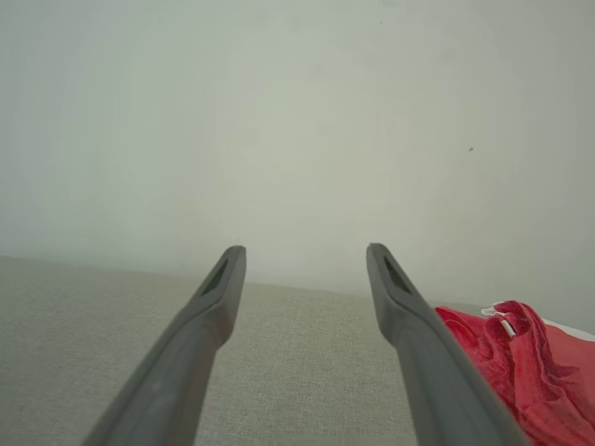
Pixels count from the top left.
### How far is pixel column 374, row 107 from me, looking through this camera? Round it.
20 inches

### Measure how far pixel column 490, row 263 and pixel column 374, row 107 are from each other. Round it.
14 inches

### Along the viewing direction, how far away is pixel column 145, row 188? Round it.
24 inches

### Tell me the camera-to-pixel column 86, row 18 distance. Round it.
21 inches

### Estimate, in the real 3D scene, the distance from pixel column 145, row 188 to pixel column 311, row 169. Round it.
13 inches

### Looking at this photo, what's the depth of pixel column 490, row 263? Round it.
21 inches

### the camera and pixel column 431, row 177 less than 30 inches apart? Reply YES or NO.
YES

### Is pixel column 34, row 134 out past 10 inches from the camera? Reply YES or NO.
YES

